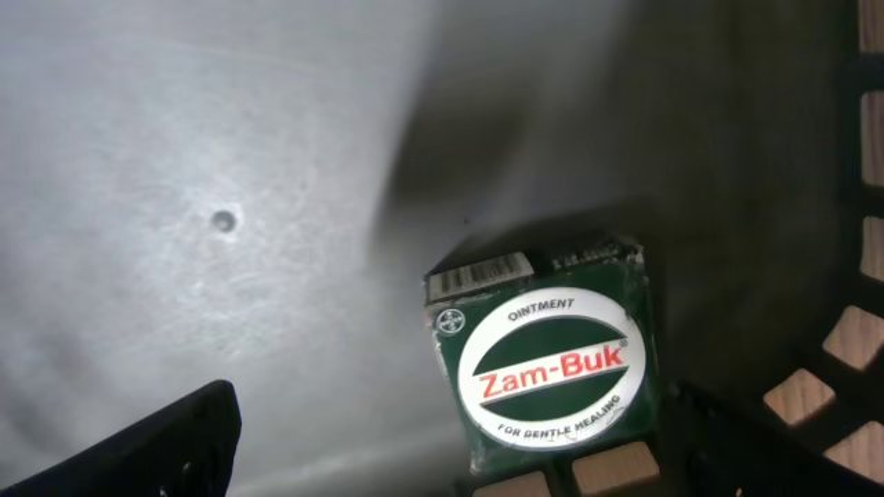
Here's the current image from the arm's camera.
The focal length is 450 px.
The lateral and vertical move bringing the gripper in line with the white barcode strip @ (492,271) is 15 mm to the right and 8 mm up.
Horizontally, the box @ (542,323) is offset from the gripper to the right.
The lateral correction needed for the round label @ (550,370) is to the right.
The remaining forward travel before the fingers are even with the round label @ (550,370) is 33 mm.
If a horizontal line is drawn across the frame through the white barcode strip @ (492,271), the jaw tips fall below it.
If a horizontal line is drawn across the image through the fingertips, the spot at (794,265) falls above it.
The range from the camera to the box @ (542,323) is 127 mm.
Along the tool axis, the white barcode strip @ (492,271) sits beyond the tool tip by 46 mm.
